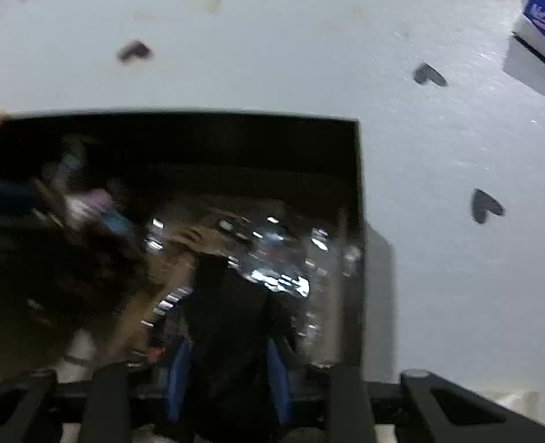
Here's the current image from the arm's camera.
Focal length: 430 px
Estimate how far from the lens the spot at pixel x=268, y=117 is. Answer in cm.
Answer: The spot at pixel x=268, y=117 sits about 19.4cm away.
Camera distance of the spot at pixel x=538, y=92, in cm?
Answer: Around 30.0cm.
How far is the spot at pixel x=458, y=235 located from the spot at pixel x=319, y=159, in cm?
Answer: Roughly 9.9cm.
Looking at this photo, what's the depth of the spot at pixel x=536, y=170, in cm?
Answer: 26.3cm or so.
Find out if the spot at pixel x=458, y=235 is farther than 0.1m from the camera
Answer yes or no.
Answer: yes
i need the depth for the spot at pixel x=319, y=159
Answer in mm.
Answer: Around 212mm.
